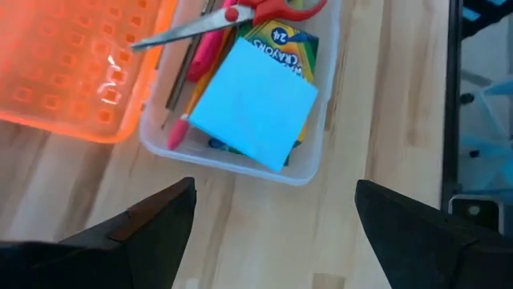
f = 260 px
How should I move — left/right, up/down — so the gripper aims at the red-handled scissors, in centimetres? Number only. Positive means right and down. (-1, -8)
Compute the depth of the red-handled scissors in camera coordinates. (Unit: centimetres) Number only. 21
